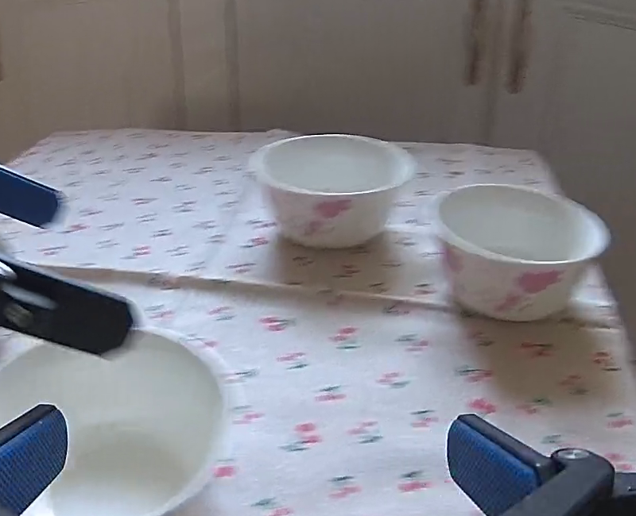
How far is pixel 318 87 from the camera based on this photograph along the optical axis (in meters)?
0.843

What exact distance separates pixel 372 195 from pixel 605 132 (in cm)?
60.2

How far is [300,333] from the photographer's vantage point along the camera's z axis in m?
0.334

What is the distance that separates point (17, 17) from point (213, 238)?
697 millimetres

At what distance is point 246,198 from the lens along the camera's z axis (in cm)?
48.9

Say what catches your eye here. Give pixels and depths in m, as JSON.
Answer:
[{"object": "plain white bowl", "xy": [114, 432], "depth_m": 0.248}]

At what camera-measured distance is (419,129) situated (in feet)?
2.800

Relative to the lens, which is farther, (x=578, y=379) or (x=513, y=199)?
(x=513, y=199)

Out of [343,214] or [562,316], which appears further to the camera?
[343,214]

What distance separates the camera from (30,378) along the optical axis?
247 mm

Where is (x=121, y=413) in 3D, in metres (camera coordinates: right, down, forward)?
(-0.088, 0.071, 0.250)

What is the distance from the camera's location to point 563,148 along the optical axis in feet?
2.709

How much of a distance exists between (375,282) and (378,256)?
0.121 feet

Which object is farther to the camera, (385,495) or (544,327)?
(544,327)

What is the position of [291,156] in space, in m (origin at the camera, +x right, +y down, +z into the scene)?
(-0.020, -0.078, 0.453)

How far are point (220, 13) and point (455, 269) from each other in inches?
24.84

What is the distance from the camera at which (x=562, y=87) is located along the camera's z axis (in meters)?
0.780

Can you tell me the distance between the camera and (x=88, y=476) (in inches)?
9.22
